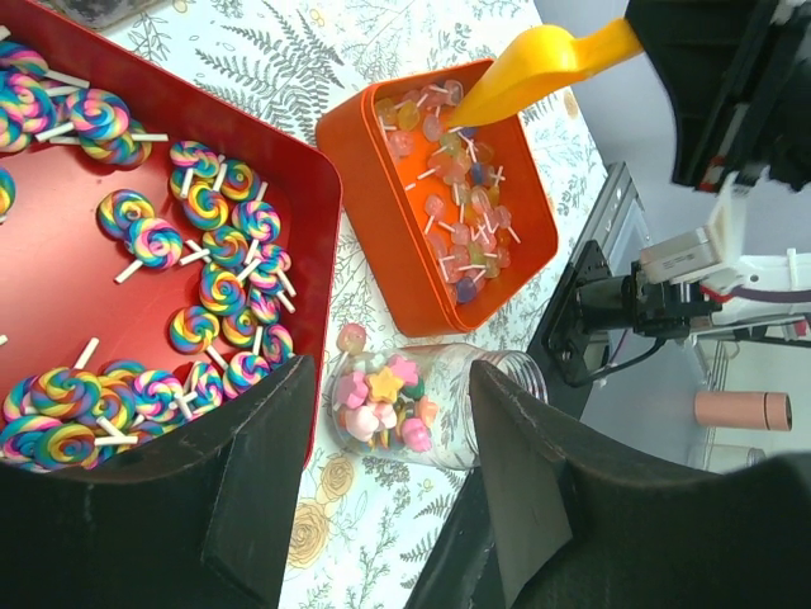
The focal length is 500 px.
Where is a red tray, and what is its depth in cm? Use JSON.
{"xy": [60, 297], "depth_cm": 23.3}
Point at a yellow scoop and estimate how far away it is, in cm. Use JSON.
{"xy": [545, 60], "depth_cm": 33.7}
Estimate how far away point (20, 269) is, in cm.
22.4
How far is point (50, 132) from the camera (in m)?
0.226
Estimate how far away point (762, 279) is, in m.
0.447
